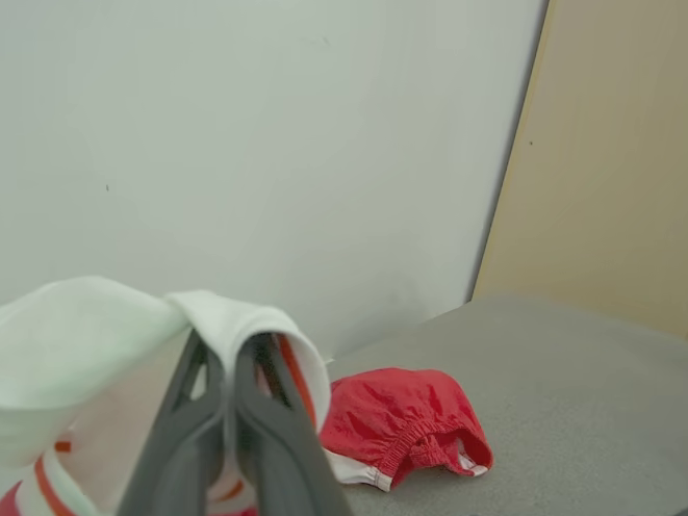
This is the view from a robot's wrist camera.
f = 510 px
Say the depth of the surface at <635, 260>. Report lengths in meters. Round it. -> Estimated at 1.53m.
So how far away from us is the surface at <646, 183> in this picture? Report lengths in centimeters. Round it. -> Depth: 149cm.
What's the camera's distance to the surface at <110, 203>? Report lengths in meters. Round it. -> About 0.66m from the camera.
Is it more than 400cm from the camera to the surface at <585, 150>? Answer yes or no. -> no
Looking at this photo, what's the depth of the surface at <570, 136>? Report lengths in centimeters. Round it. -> The depth is 156cm.
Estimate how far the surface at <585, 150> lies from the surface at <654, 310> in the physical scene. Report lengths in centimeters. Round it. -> They're about 46cm apart.
